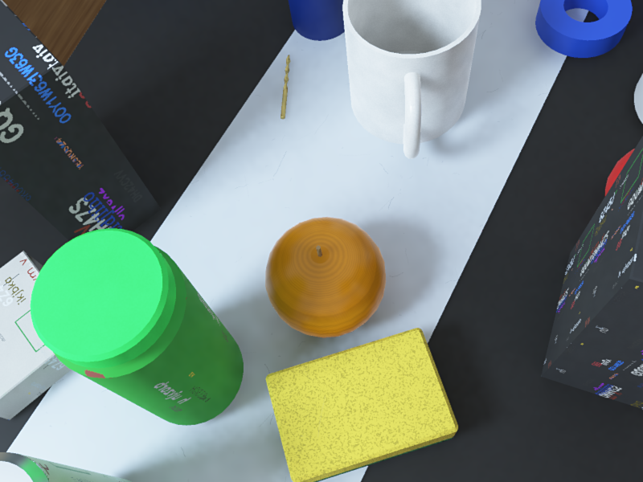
[request] I need to know if the spot at (259, 256) is closer than 31 inches to the camera. True or false?
[reply] True.
[request] If I'm looking through this camera, how far away is the jar at (136, 326)? Use inches. No need to be exact.
[reply] About 11 inches.
[request] Checking: how far is the mug at (411, 73) from my camera right now? Use inches. No need to be exact.
[reply] About 16 inches.
